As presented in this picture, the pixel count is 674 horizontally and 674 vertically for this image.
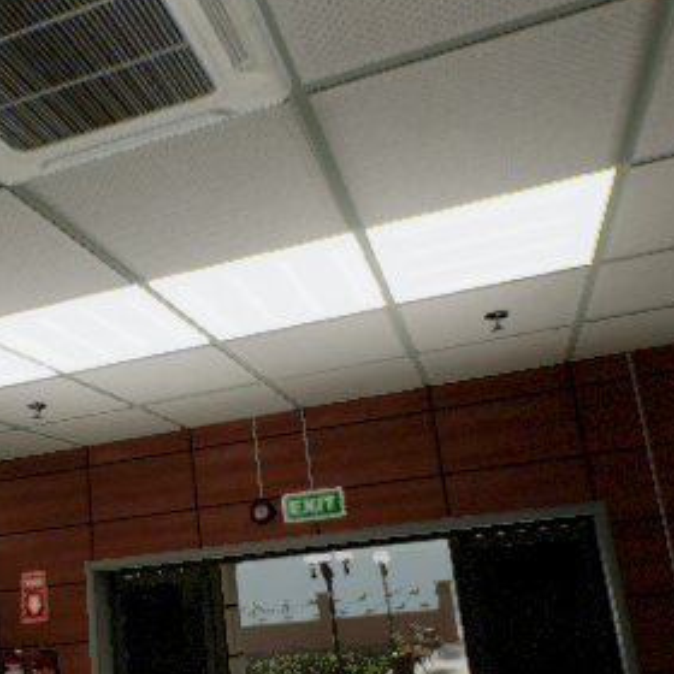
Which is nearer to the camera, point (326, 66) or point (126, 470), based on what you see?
point (326, 66)

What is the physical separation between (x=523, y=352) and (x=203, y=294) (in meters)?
2.65

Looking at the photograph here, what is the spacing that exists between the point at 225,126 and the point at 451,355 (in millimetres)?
3171

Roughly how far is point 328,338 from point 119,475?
2853 mm

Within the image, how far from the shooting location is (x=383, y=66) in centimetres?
234

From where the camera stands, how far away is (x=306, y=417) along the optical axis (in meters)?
6.24

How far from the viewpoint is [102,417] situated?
5.66 m

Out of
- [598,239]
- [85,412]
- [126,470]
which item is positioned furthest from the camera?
[126,470]

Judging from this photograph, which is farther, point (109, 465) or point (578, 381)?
point (109, 465)

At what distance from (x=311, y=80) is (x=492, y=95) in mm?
590

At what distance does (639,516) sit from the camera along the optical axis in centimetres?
557

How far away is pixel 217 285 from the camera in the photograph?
3.60 meters

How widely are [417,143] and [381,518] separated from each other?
3.76 m

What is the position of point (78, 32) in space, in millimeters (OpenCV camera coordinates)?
(-634, -723, 1885)

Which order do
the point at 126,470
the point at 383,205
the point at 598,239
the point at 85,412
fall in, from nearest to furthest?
the point at 383,205 < the point at 598,239 < the point at 85,412 < the point at 126,470

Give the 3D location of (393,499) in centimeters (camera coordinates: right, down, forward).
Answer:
(41, 128, 592)

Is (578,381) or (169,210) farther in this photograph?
(578,381)

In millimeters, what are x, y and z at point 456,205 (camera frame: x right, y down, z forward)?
(449, -498, 3262)

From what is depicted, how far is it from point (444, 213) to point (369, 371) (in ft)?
7.56

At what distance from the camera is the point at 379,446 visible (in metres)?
6.06

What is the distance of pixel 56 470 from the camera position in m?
6.56

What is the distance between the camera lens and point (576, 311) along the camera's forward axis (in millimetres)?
4839

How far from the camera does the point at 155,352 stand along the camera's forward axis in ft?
14.4
